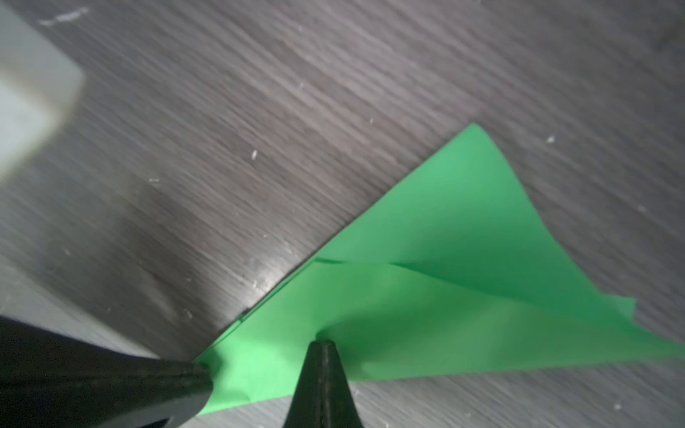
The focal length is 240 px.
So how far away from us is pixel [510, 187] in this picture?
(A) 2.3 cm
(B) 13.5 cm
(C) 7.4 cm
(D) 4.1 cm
(C) 7.4 cm
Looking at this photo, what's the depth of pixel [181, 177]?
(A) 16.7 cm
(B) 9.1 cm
(B) 9.1 cm
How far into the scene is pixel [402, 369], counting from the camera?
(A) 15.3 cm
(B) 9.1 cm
(B) 9.1 cm
